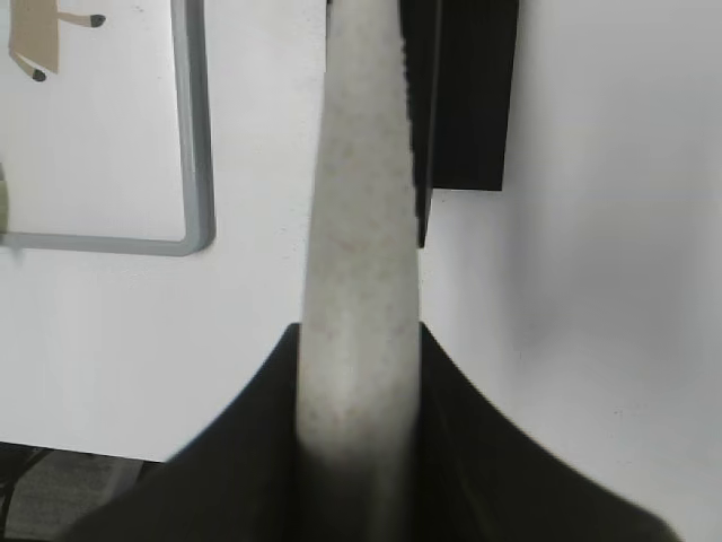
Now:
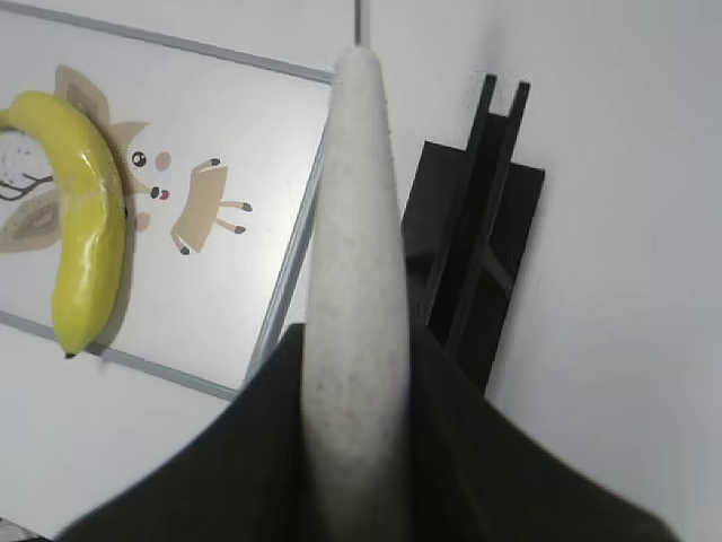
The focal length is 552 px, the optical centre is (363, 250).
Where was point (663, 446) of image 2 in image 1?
out of view
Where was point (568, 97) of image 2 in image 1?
out of view
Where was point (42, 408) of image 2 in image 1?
out of view
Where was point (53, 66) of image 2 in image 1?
out of view
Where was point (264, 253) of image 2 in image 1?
[144, 46]
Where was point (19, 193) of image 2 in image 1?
out of view
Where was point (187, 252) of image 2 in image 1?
[42, 76]
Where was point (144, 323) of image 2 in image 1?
[34, 190]
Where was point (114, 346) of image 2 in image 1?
[12, 228]
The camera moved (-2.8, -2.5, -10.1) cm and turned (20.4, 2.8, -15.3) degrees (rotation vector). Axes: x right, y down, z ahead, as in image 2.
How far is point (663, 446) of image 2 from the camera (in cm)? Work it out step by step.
Same point in image 1: out of view, so can't triangulate
Depth by eye ≈ 32.0 cm
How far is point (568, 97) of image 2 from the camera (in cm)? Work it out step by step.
Same point in image 1: out of view, so can't triangulate
Depth by eye ≈ 34.8 cm
